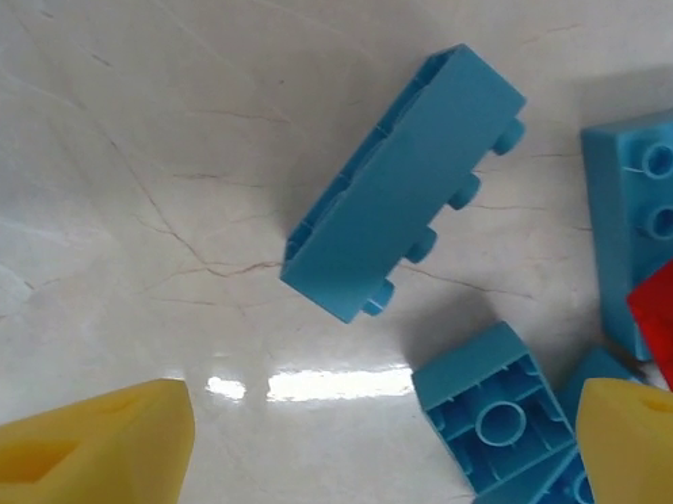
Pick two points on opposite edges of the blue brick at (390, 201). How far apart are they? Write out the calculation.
True span ≈ 6.3 cm
Opposite edges: (312, 300), (495, 72)
Apparent span = √((495 - 312)² + (300 - 72)²) = 292 px
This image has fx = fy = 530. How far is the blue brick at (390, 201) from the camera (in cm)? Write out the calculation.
Depth = focal length × true span / apparent span = 530 × 6.3 / 292 = 11.4 cm
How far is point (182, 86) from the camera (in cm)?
13.3
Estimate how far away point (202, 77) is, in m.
0.13
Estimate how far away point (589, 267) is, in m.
0.16
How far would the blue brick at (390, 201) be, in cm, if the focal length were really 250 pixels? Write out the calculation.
Depth = focal length × true span / apparent span = 250 × 6.3 / 292 = 5.4 cm
